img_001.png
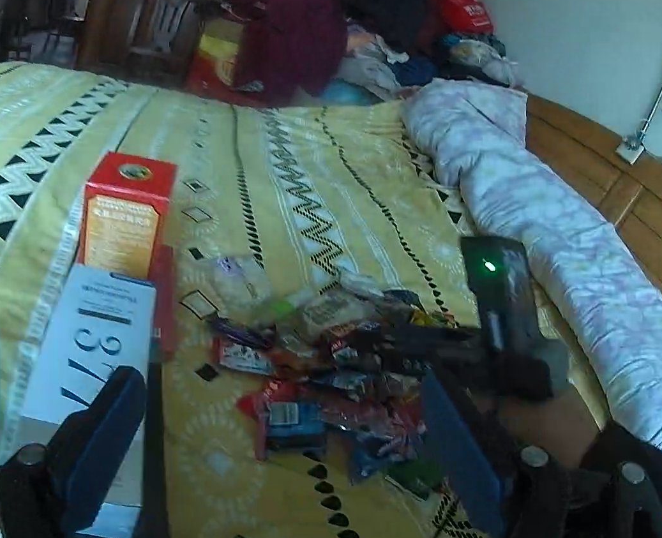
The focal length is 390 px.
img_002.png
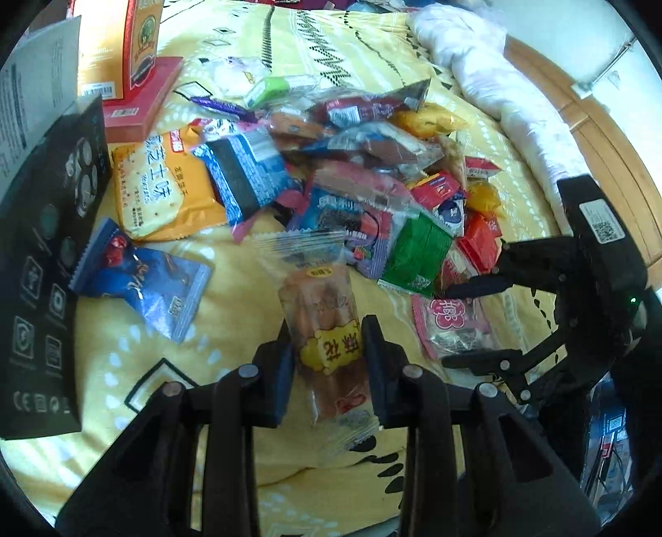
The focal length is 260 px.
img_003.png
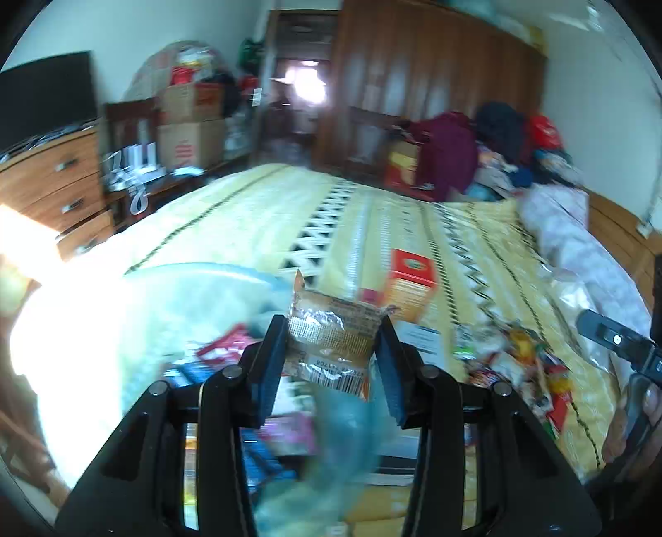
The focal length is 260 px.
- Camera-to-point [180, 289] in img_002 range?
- Close to 127 mm.
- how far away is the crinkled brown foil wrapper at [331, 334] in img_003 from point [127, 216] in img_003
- Best guess: 1449 mm.
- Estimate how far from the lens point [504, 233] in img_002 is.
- About 335 mm.
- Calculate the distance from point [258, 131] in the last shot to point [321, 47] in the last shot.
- Estimated: 1027 mm.
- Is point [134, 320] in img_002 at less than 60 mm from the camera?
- no
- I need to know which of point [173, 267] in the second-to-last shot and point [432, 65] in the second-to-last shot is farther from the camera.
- That would be point [432, 65] in the second-to-last shot.
